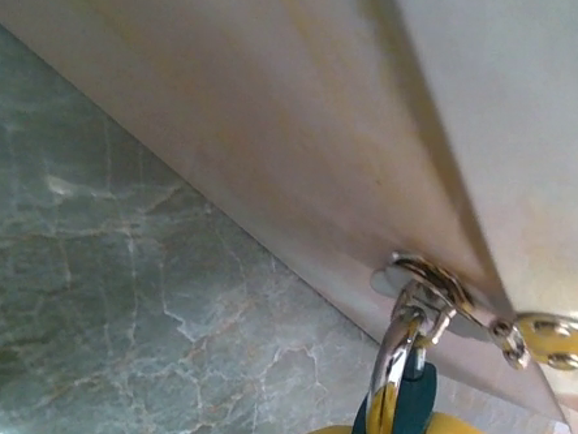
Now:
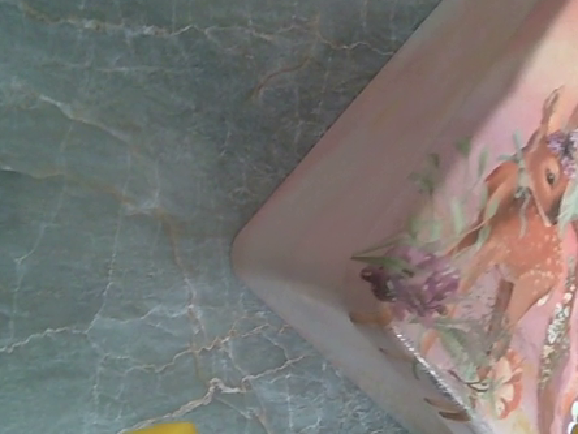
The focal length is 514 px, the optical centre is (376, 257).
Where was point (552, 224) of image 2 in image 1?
out of view
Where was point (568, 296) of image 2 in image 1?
out of view
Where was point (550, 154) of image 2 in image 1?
out of view
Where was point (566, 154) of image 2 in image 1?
out of view
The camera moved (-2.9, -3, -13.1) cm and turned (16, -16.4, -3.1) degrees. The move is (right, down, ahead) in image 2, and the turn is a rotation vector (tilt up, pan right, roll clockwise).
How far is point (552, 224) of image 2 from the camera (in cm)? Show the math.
In image 1: out of view, so can't triangulate
Estimated depth ≈ 15.1 cm
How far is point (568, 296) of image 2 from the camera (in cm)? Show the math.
In image 1: out of view, so can't triangulate
Estimated depth ≈ 16.1 cm
